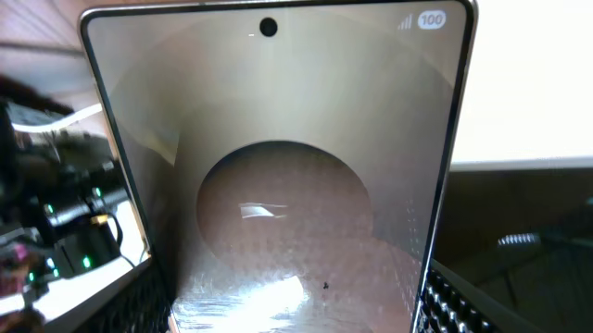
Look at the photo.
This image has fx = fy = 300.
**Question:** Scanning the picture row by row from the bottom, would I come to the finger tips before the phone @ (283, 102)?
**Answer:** yes

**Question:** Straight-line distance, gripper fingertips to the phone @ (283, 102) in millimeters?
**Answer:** 55 millimetres

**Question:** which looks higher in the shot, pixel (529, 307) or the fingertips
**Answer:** the fingertips

